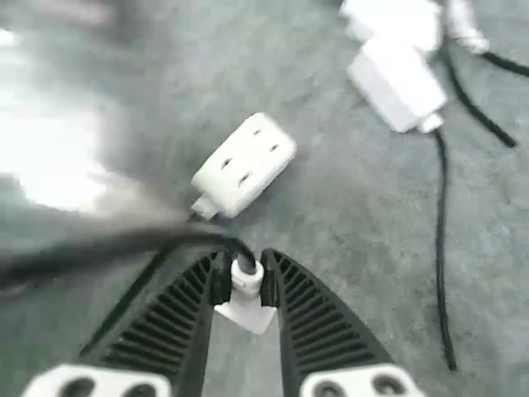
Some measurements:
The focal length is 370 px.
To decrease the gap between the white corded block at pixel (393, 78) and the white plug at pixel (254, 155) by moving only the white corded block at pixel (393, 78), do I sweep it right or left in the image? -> left
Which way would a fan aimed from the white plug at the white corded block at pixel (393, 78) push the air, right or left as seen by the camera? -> right
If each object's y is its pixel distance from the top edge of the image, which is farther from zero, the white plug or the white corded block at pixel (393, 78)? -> the white plug
